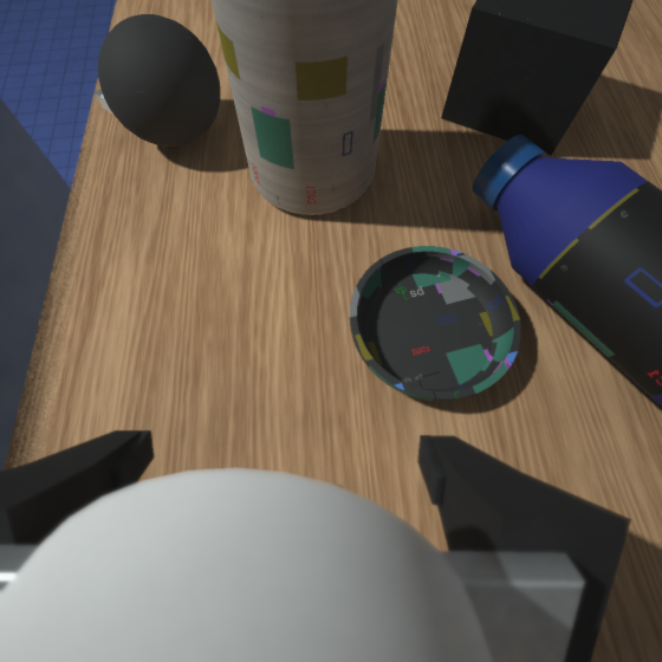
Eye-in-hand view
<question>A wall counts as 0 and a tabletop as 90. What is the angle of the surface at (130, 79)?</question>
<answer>about 40°</answer>
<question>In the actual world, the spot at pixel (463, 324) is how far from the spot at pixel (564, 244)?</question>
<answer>about 50 millimeters</answer>
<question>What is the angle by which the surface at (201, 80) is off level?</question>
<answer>about 69°</answer>
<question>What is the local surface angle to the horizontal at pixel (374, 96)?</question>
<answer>about 89°</answer>
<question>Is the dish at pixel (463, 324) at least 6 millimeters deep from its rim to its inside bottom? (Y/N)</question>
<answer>Y</answer>
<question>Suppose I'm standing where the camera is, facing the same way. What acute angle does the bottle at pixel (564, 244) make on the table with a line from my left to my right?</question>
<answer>about 54°</answer>
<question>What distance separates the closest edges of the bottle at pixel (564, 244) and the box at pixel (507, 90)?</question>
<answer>about 39 millimeters</answer>
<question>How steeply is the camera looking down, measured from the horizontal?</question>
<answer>about 65°</answer>
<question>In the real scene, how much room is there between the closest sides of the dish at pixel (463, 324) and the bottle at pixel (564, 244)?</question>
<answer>about 8 millimeters</answer>
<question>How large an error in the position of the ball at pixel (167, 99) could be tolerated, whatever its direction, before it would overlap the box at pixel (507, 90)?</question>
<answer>about 121 millimeters</answer>
